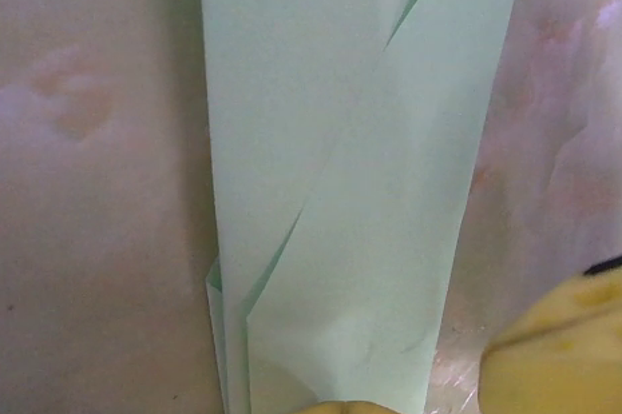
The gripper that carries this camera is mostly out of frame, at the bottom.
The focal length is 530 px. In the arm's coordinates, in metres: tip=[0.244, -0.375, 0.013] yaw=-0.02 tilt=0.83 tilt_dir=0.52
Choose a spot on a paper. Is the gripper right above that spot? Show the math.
Paper: at (355, 56)
Where the gripper would land: (343, 396)
Gap right in the picture ≈ 0.000 m
Gap up in the picture ≈ 0.059 m
Picture right, in the arm's axes = (cos(yaw), sin(yaw)) = (cos(-0.02), sin(-0.02)) = (1.000, -0.020)
Picture up, in the arm's axes = (-sin(yaw), cos(yaw)) = (0.020, 1.000)
Move = gap right × picture right + gap up × picture up = 0.000 × (1.000, -0.020) + 0.059 × (0.020, 1.000) = (0.001, 0.059) m
New position = tip + move = (0.244, -0.375) + (0.001, 0.059) = (0.245, -0.316) m
Distance to move = √(0.001² + 0.059²) = 0.059 m
Lined up (within 0.02 m)? 0.059 ≥ 0.02, so no
